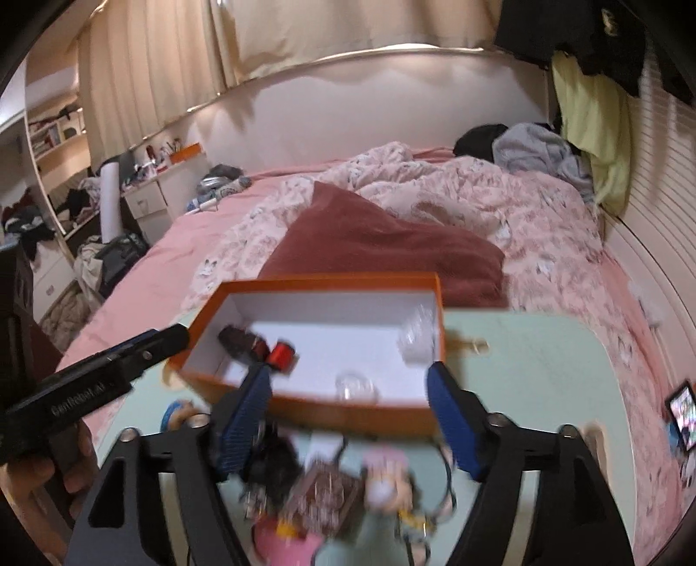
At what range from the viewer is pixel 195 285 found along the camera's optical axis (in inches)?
25.08

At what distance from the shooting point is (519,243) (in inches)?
19.94

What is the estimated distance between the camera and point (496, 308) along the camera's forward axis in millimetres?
273

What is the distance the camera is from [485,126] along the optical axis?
0.84 meters

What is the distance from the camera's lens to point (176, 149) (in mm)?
1225

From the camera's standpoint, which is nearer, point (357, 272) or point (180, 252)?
point (357, 272)

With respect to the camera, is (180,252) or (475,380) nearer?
(475,380)

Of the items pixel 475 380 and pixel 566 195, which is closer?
pixel 475 380

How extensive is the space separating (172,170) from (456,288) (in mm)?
1452

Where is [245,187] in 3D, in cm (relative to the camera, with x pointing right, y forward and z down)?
(-53.5, 124.4, -56.7)

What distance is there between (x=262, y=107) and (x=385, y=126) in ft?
2.06

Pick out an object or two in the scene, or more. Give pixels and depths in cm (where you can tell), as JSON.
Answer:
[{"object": "pale green lap table", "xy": [543, 369], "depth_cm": 19.9}, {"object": "orange box", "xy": [331, 280], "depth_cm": 25.6}, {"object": "phone", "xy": [681, 413]}]

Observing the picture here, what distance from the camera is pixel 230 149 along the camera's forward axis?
1.23 meters

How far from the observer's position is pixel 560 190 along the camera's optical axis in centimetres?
60.1

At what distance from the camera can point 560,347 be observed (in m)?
0.21

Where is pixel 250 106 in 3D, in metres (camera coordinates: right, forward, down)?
(-0.496, 1.046, -0.965)

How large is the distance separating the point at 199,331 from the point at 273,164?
1280 mm

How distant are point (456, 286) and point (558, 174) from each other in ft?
2.59
